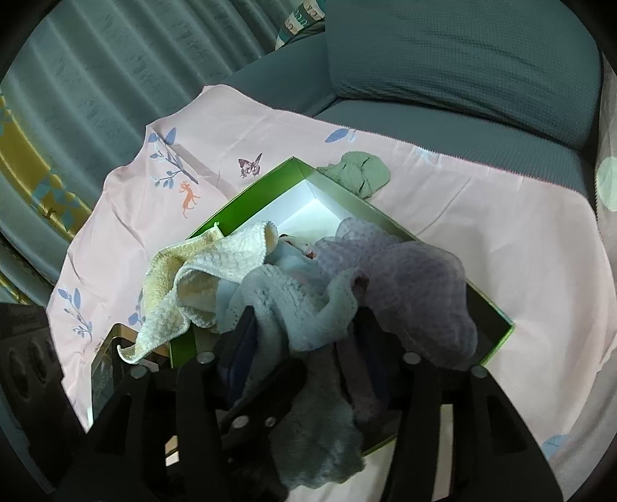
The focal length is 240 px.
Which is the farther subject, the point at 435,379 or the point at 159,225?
the point at 159,225

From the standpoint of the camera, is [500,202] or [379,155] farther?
[379,155]

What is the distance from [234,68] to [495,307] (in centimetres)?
116.1

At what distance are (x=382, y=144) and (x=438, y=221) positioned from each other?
167mm

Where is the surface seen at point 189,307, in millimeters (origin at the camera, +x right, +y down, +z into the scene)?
(-94, 43, 165)

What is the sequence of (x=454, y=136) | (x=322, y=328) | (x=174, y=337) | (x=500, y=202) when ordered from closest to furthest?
1. (x=322, y=328)
2. (x=174, y=337)
3. (x=500, y=202)
4. (x=454, y=136)

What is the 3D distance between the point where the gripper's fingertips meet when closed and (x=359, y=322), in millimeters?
40

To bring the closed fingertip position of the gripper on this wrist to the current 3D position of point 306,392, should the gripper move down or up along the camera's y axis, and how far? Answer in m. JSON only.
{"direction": "down", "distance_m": 0.026}

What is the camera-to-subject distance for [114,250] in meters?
0.460

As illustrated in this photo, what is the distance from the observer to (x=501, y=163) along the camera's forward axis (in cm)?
22.6

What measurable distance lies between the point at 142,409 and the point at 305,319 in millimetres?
71

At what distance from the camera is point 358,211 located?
19.1 cm

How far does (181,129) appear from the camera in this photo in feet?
1.465

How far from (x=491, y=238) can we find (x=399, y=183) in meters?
0.133

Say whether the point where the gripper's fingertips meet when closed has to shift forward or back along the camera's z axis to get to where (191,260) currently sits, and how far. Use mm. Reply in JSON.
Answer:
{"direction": "forward", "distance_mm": 26}

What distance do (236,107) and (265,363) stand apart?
55.0 cm

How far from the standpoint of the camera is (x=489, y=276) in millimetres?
160

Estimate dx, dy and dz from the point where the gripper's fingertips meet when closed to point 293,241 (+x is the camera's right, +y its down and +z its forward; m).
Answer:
(-0.020, -0.050, 0.147)

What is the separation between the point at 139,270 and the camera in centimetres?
45.5

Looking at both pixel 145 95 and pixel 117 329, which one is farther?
pixel 145 95

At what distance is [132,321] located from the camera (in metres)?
0.368

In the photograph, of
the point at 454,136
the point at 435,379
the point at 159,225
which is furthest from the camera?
the point at 159,225

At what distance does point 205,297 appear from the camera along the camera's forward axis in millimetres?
168

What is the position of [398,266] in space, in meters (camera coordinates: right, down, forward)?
(0.043, 0.007, 0.111)

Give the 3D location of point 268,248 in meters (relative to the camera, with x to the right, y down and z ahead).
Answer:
(-0.028, -0.003, 0.160)

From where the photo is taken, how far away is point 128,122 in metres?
0.625

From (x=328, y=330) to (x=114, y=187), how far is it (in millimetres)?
664
